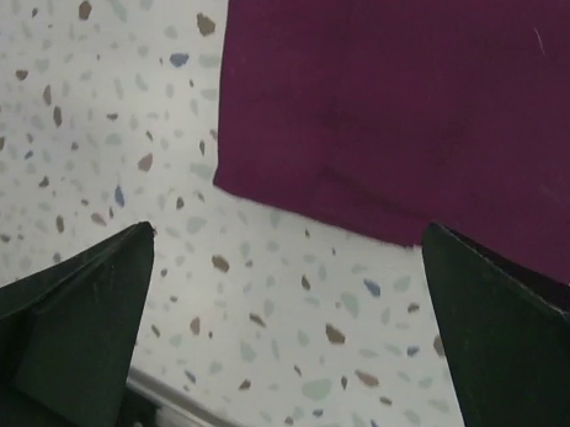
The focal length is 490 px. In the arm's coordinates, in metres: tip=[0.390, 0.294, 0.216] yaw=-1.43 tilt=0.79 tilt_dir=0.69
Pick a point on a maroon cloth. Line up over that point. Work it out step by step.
Maroon cloth: at (445, 42)
Where the gripper would land: (421, 149)
Gap right in the picture ≈ 0.011 m
Gap up in the picture ≈ 0.063 m
Picture right, in the arm's axes = (cos(yaw), sin(yaw)) = (cos(-1.43), sin(-1.43)) = (0.140, -0.990)
Picture up, in the arm's axes = (-sin(yaw), cos(yaw)) = (0.990, 0.140)
Move = gap right × picture right + gap up × picture up = 0.011 × (0.140, -0.990) + 0.063 × (0.990, 0.140) = (0.064, -0.002) m
Goal = tip + move = (0.390, 0.294) + (0.064, -0.002) = (0.454, 0.292) m
Length of the move = √(0.064² + (-0.002)²) = 0.064 m
Already lined up (within 0.02 m)? 0.064 ≥ 0.02, so no
